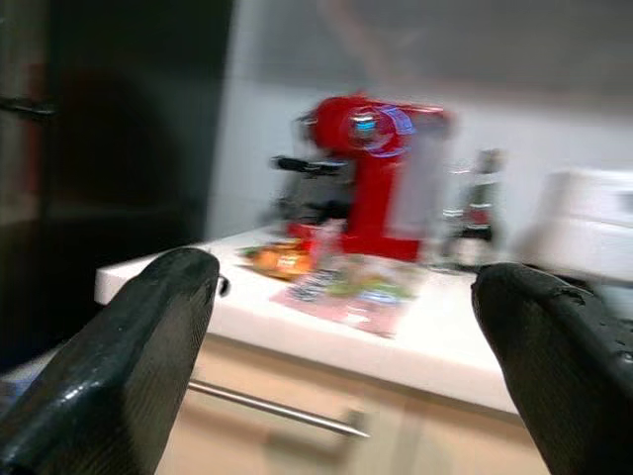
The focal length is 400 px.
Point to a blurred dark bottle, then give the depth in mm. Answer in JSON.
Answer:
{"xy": [485, 198], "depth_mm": 768}

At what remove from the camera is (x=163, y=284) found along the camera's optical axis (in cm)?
7.5

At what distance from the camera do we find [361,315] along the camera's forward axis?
0.392m

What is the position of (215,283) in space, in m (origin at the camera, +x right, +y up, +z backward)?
(-0.025, -0.012, -0.097)

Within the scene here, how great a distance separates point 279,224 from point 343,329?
50.7 centimetres

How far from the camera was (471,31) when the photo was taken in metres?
0.831

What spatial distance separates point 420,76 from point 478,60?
0.403 ft

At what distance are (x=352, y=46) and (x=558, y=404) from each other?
904mm

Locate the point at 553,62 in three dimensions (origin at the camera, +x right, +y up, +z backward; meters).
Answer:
(0.498, 0.360, -0.825)

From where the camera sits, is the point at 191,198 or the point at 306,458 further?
the point at 191,198

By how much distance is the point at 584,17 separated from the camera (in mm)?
818

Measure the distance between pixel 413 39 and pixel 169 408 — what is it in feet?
3.025

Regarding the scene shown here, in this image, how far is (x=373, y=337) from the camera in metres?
0.365

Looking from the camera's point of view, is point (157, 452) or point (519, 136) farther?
point (519, 136)

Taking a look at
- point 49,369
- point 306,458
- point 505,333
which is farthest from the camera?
point 306,458

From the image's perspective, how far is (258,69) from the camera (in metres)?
0.898

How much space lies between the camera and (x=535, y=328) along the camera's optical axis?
7.6 cm

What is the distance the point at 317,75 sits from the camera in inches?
34.53
